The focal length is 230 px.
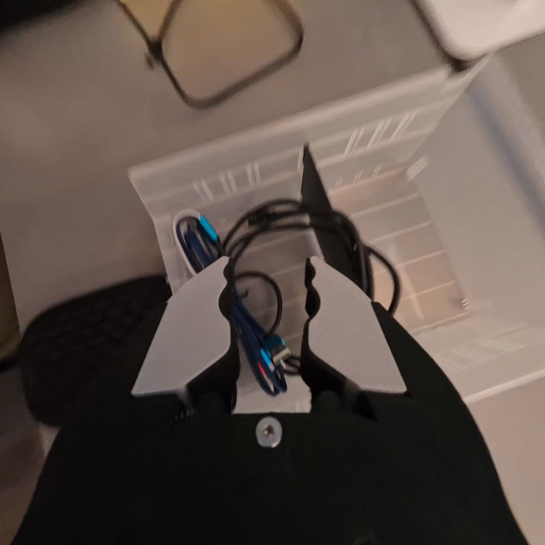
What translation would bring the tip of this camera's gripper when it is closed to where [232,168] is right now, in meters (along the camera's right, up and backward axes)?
(-0.031, 0.078, -0.040)

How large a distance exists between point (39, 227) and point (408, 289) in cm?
42.9

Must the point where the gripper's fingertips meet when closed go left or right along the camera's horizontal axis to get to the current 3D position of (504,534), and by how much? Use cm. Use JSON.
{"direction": "right", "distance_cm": 4.2}

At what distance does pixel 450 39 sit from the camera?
0.925 feet

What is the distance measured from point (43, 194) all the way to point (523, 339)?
502mm

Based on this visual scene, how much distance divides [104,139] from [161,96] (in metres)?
0.09

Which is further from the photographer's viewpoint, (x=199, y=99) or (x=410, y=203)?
(x=199, y=99)

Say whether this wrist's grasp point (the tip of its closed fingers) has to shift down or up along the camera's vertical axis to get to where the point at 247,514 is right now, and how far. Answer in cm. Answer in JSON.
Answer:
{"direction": "down", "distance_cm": 4.9}

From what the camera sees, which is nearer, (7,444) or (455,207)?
(455,207)

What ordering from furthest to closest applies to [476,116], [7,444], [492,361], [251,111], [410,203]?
1. [7,444]
2. [251,111]
3. [410,203]
4. [476,116]
5. [492,361]

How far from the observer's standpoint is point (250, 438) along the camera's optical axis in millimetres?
49

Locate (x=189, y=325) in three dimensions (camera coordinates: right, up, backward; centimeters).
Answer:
(-3.0, -1.9, -8.3)

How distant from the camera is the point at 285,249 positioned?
25.7 centimetres

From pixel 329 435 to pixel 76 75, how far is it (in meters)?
0.46

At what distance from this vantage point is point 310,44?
0.29 metres

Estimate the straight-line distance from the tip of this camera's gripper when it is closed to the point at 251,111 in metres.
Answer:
0.24

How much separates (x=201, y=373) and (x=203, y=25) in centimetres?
42.8

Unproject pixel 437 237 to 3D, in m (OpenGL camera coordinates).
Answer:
(0.184, 0.039, -0.255)

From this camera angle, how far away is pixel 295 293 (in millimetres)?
250

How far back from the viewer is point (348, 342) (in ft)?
0.25

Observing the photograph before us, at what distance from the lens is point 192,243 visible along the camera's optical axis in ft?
0.69

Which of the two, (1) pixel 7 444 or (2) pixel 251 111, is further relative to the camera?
(1) pixel 7 444

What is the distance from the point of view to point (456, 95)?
188 mm

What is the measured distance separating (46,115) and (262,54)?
0.28 meters

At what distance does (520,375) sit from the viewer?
0.14 meters

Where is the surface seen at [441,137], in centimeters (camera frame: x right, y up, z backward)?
(16.1, 12.8, -21.7)

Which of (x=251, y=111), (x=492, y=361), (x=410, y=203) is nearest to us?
(x=492, y=361)
